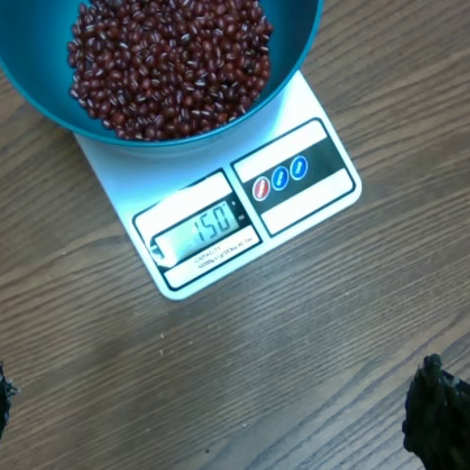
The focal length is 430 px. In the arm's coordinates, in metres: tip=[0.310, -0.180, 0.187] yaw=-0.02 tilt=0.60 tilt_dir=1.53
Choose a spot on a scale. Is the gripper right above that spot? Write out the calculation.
Scale: at (310, 166)
Spot straight below the gripper: (208, 326)
Error right in the image ≈ 0.066 m
Error up in the image ≈ 0.105 m
Image right, in the arm's axes = (cos(yaw), sin(yaw)) = (cos(-0.02), sin(-0.02)) = (1.000, -0.020)
Image up, in the arm's axes = (-sin(yaw), cos(yaw)) = (0.020, 1.000)
Move = error right × image right + error up × image up = 0.066 × (1.000, -0.020) + 0.105 × (0.020, 1.000) = (0.068, 0.104) m
Goal = tip + move = (0.310, -0.180) + (0.068, 0.104) = (0.378, -0.076) m
Distance to move = √(0.068² + 0.104²) = 0.124 m
Lined up (within 0.02 m)? 0.124 ≥ 0.02, so no
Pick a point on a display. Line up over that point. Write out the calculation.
Display: at (206, 225)
Spot straight below the gripper: (208, 326)
Error right in the image ≈ -0.001 m
Error up in the image ≈ 0.066 m
Image right, in the arm's axes = (cos(yaw), sin(yaw)) = (cos(-0.02), sin(-0.02)) = (1.000, -0.020)
Image up, in the arm's axes = (-sin(yaw), cos(yaw)) = (0.020, 1.000)
Move = error right × image right + error up × image up = -0.001 × (1.000, -0.020) + 0.066 × (0.020, 1.000) = (0.000, 0.066) m
Goal = tip + move = (0.310, -0.180) + (0.000, 0.066) = (0.310, -0.114) m
Distance to move = √(0.000² + 0.066²) = 0.066 m
Already lined up (within 0.02 m)? 0.066 ≥ 0.02, so no
